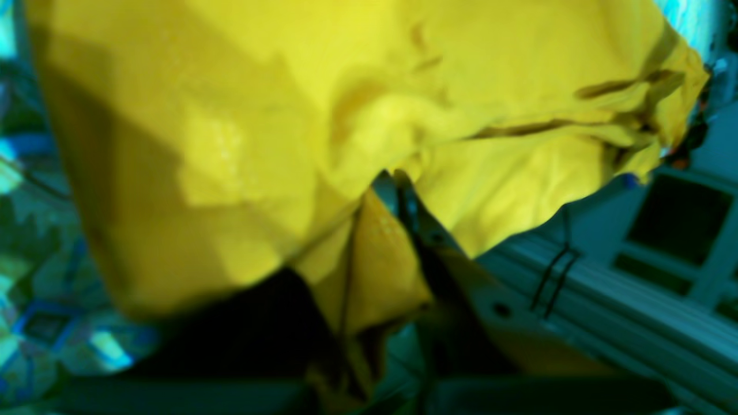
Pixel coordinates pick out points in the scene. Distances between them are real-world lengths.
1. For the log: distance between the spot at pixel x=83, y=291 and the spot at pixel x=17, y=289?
0.011 m
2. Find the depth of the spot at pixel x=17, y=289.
0.066 m
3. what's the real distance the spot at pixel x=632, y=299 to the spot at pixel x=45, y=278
0.363 m
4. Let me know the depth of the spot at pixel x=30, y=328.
0.070 m
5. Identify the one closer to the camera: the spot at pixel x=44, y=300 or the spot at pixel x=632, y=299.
The spot at pixel x=44, y=300
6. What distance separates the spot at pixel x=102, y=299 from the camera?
0.073 m
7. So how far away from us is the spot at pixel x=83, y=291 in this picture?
0.072 m
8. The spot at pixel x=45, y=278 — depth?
0.069 m
